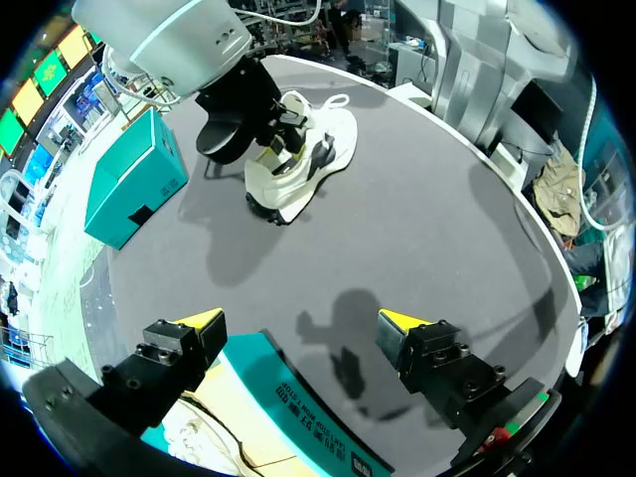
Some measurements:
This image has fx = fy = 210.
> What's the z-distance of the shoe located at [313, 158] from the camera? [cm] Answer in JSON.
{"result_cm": 32.0}
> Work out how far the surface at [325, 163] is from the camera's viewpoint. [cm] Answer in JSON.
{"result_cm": 35.4}
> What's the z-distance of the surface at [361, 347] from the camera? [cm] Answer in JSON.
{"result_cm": 27.4}
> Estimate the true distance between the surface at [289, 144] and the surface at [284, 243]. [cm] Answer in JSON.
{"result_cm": 16.2}
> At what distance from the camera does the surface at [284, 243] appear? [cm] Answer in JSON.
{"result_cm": 35.3}
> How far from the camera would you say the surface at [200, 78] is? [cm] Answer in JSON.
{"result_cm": 12.2}
